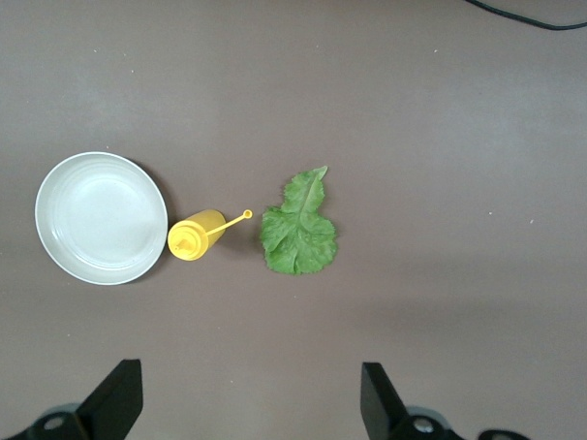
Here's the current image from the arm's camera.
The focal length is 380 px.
In the plane normal to the approach direction, the tool must move to align with the lettuce leaf at (299, 225) by four centimetres right and three centimetres up.
Along the tool axis, the lettuce leaf at (299, 225) sits beyond the tool tip by forty centimetres.
